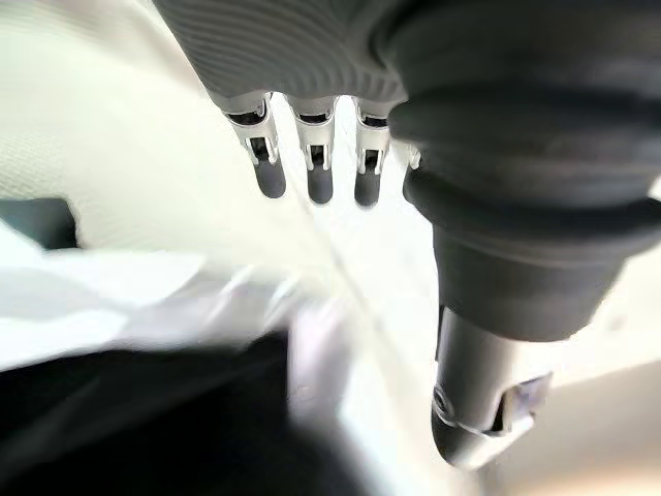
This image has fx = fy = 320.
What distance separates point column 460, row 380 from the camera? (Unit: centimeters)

Around 7.1cm.

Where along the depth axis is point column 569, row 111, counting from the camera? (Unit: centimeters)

It's 4.0cm away.

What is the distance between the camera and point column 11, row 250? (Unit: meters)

0.116m, roughly.

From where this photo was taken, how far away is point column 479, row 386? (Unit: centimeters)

The depth is 6.9cm.

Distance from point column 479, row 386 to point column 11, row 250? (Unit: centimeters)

That's roughly 16.0cm.

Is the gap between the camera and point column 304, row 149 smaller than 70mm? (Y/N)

N.

